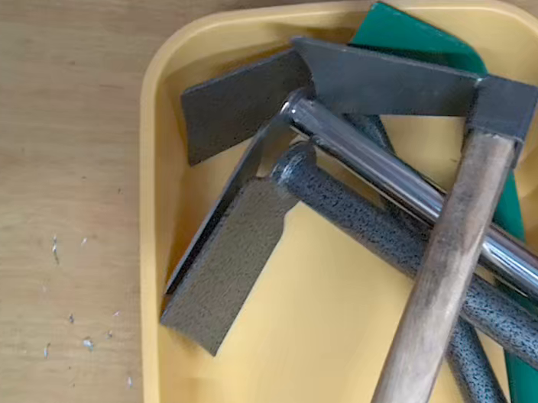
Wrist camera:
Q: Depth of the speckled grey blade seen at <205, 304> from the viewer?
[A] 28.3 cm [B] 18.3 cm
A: A
